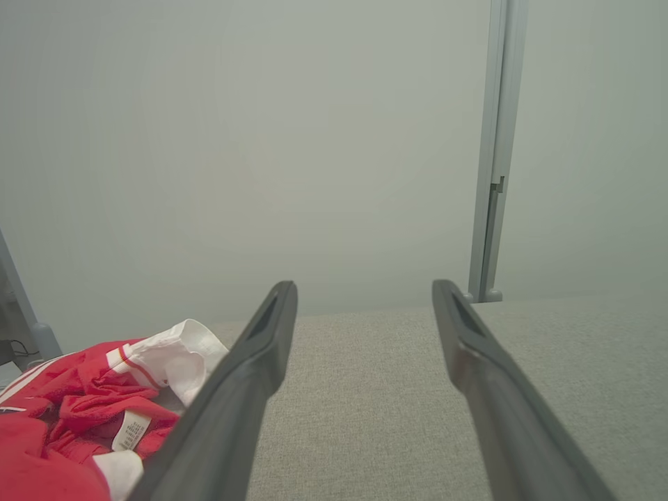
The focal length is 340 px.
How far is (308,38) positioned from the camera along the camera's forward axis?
1.937 feet

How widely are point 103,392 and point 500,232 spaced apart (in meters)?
0.716

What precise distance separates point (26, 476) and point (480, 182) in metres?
0.719

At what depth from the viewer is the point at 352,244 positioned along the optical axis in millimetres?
729

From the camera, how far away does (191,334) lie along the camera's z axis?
0.314 meters

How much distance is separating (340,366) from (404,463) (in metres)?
0.128

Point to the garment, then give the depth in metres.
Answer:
[46, 431], 0.233 metres

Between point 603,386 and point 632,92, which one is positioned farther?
point 632,92

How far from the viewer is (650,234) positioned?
717mm

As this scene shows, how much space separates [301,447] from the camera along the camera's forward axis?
267 millimetres

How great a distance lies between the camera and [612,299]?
452 millimetres

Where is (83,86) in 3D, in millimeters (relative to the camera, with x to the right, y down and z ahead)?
(-435, -285, 622)

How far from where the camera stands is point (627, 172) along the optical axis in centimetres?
66.8

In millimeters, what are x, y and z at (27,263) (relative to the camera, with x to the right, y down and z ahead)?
(-622, 26, 747)

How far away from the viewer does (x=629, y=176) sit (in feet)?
2.202

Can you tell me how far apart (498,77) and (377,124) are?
9.64 inches

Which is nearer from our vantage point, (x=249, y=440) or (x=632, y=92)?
(x=249, y=440)

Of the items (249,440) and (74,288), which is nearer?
(249,440)
